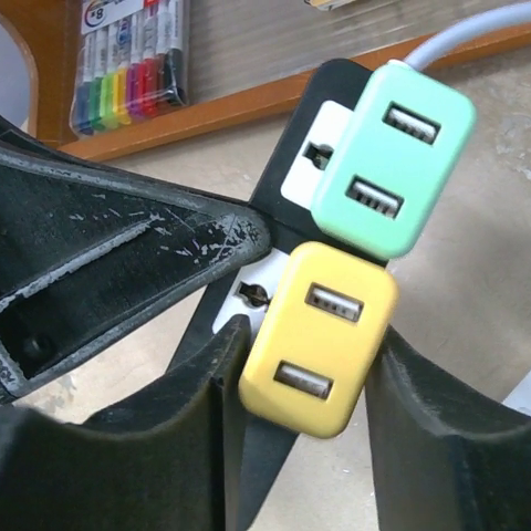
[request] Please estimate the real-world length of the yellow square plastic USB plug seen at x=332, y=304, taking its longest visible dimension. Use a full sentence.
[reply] In the real world, the longest dimension of the yellow square plastic USB plug seen at x=332, y=304 is about 0.043 metres.
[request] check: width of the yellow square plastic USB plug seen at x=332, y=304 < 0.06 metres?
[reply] yep
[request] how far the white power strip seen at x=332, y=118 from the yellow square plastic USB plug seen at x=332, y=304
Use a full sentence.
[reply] A straight line from the white power strip seen at x=332, y=118 to the yellow square plastic USB plug seen at x=332, y=304 would be 0.065 metres long.
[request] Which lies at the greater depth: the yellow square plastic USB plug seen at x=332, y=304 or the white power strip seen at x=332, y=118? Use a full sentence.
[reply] Comparing the yellow square plastic USB plug seen at x=332, y=304 with the white power strip seen at x=332, y=118, the object at greater depth is the white power strip.
